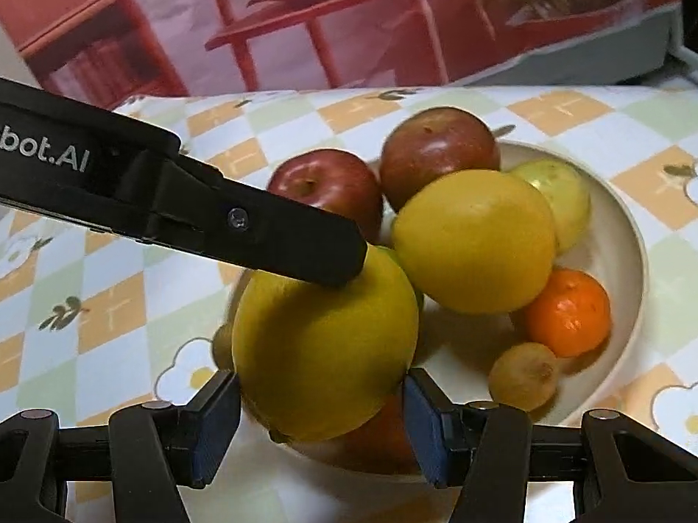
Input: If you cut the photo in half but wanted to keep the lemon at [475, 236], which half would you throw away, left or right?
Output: left
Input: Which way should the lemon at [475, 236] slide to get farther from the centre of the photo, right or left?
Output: right
